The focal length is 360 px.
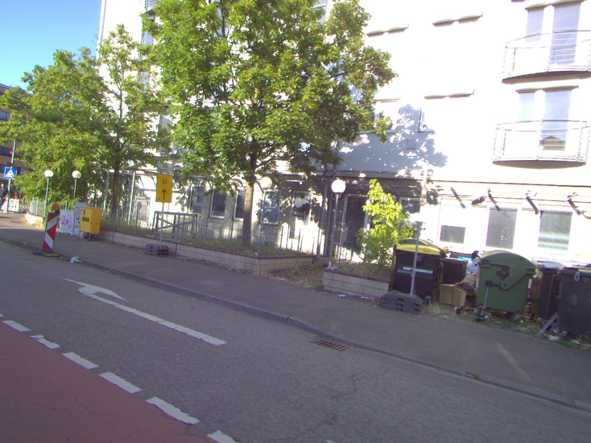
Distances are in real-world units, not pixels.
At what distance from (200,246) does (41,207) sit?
13236mm

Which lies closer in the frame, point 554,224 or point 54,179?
point 554,224

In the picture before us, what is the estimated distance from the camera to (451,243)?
13.5m

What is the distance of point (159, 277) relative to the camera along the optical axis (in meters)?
8.69

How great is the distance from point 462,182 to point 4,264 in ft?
45.7

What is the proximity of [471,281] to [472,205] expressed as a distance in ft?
16.9

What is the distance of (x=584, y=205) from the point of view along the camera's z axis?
1172 cm

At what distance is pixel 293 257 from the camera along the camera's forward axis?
12243 millimetres

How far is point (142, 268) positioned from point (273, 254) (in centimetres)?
396

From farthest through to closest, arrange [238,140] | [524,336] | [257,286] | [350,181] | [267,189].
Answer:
1. [350,181]
2. [267,189]
3. [238,140]
4. [257,286]
5. [524,336]

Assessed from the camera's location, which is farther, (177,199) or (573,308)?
(177,199)

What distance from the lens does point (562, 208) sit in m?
12.1

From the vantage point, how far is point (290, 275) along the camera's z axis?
34.3 ft

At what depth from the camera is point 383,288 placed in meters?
8.50

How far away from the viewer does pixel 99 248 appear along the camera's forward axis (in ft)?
41.4

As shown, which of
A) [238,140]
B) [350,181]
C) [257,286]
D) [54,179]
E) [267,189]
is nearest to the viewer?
[257,286]

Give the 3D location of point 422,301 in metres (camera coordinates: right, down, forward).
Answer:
(2.70, 1.66, 7.82)

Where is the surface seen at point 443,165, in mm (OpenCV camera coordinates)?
(5506, -2023, 13811)

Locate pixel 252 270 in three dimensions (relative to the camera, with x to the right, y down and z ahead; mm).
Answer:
(-1244, 1366, 10510)

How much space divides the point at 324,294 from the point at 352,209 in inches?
362

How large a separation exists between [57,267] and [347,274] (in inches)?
280

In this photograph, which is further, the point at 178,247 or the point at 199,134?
the point at 178,247

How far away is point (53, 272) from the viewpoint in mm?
8029
